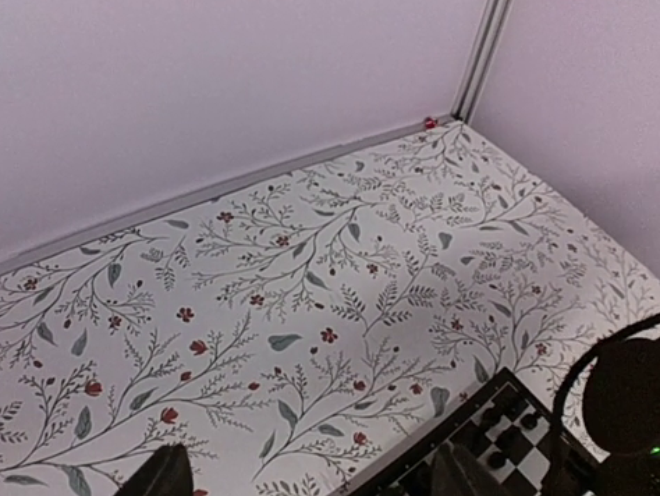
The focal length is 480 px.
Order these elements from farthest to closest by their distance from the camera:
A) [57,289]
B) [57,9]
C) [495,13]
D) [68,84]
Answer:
[495,13] > [57,289] > [68,84] > [57,9]

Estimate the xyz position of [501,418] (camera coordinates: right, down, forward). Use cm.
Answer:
(16.1, 16.0, 40.6)

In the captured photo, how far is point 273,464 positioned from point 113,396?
0.494 ft

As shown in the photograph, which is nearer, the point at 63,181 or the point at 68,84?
the point at 68,84

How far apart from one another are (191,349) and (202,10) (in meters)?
0.337

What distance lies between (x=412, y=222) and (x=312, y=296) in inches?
7.28

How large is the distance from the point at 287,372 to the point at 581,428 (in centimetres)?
31.0

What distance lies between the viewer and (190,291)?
0.467 meters

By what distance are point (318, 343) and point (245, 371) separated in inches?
3.00

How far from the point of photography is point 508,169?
738mm

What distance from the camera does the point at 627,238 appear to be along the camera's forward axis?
2.266ft

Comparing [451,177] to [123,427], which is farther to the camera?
[451,177]

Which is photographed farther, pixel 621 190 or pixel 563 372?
pixel 621 190

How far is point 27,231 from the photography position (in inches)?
18.17

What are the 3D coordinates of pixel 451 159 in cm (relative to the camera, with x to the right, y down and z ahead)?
(19.2, -13.8, 72.3)

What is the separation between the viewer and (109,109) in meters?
0.440

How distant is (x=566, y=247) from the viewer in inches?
24.66

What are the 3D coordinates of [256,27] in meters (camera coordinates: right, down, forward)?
(-0.080, -0.246, 0.488)

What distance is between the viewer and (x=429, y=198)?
25.30 inches

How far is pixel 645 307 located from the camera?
0.569 metres

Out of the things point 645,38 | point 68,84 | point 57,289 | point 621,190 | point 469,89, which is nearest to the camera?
point 68,84

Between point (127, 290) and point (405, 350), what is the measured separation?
28.6cm

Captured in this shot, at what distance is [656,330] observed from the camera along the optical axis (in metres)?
0.538
